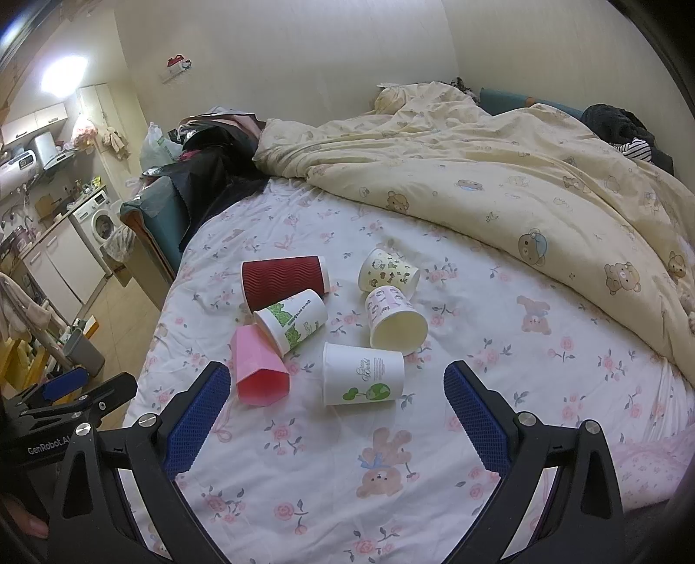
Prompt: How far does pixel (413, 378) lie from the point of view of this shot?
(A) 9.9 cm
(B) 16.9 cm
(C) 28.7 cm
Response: C

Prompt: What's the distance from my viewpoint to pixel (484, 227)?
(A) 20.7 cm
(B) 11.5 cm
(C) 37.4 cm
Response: C

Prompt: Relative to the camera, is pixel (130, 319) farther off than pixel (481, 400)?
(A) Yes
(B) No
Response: A

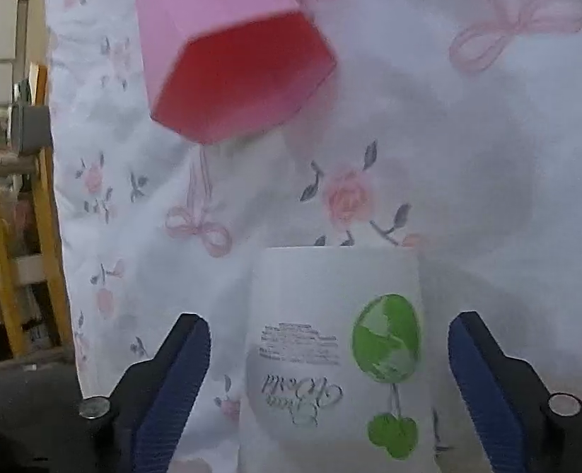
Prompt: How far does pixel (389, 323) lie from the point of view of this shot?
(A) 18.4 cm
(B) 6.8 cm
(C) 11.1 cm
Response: C

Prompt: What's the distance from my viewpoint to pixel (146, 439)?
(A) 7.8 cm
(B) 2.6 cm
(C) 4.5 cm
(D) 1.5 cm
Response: A

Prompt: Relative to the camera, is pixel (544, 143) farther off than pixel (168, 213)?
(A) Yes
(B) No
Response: B

